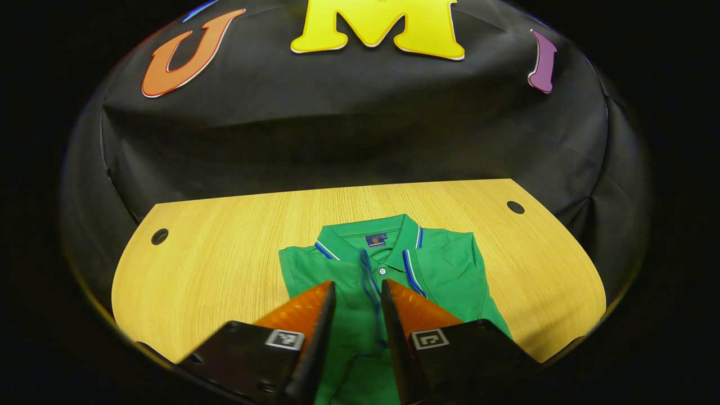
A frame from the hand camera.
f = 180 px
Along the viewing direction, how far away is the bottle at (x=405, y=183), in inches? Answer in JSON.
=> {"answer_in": null}
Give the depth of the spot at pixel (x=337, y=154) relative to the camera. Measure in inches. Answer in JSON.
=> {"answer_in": 13.0}
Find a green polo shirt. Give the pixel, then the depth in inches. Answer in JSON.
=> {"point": [450, 274], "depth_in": 7.7}
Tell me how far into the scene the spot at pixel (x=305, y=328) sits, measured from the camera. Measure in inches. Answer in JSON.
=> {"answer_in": 3.0}
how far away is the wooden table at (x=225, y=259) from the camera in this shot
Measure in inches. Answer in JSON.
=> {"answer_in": 8.3}
